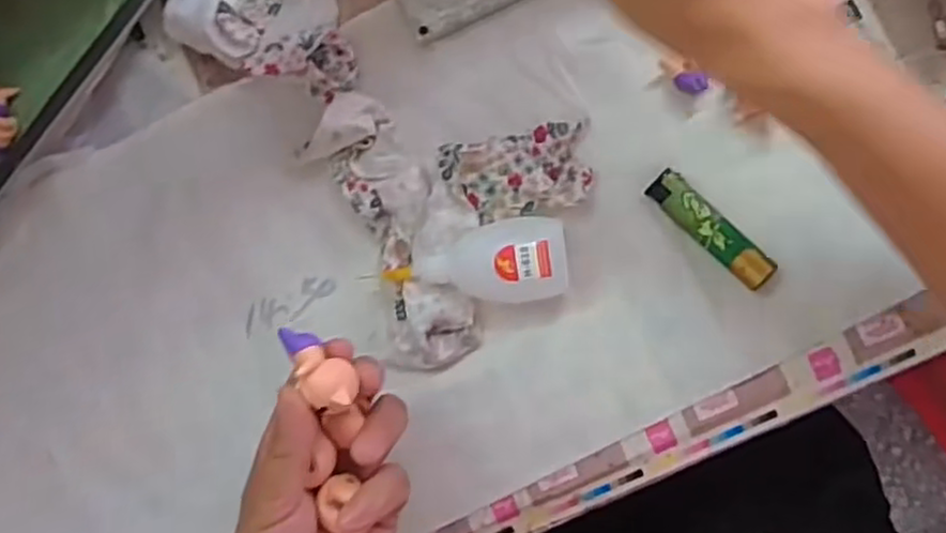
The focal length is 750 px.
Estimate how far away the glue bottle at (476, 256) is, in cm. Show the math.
Edge pixels: (382, 278), (566, 251)
True size ≈ 10.4 cm
Apparent size = √((566 - 382)² + (278 - 251)²) = 186 px
Distance = focal length · true size / apparent size = 750 · 10.4 / 186 = 41.9 cm
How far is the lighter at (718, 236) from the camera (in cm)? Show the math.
Edge pixels: (655, 178), (766, 282)
True size ≈ 8.4 cm
Apparent size = √((766 - 655)² + (282 - 178)²) = 152 px
Distance = focal length · true size / apparent size = 750 · 8.4 / 152 = 41.4 cm
